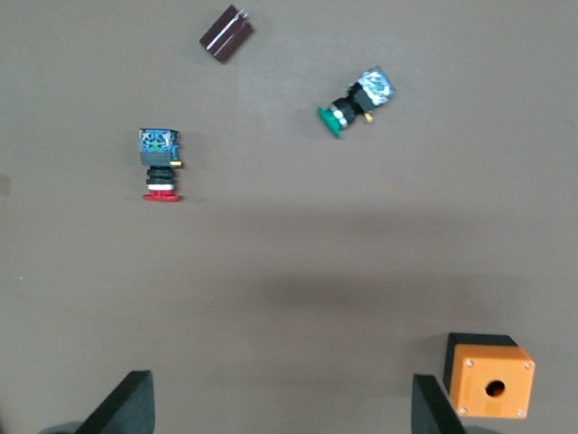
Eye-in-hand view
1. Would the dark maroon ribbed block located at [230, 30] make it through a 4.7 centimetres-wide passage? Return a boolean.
true
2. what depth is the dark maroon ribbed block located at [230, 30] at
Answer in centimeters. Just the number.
44.9
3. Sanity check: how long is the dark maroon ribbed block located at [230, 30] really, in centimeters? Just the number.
5.4
